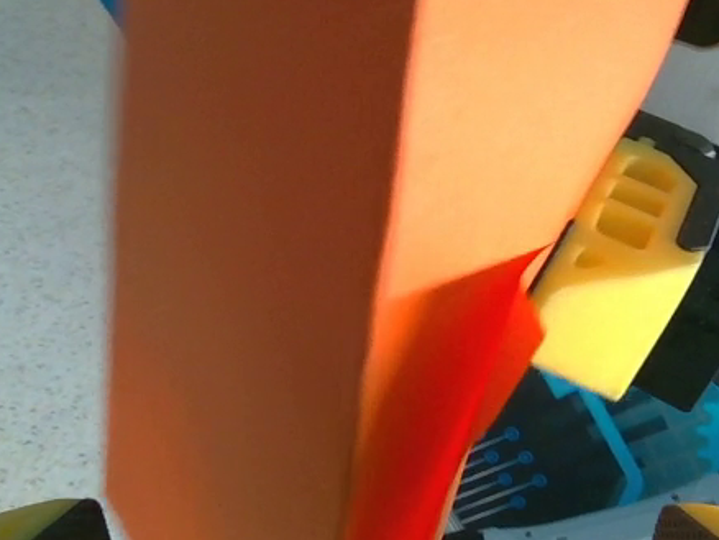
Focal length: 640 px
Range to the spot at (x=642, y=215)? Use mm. 124 mm
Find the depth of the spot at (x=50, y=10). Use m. 0.619 m
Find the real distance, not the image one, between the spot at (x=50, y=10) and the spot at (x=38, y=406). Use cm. 40.7 cm
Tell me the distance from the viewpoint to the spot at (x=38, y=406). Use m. 0.403 m
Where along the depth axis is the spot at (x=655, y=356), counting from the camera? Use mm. 172 mm
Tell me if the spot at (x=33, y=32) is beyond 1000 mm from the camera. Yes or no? no
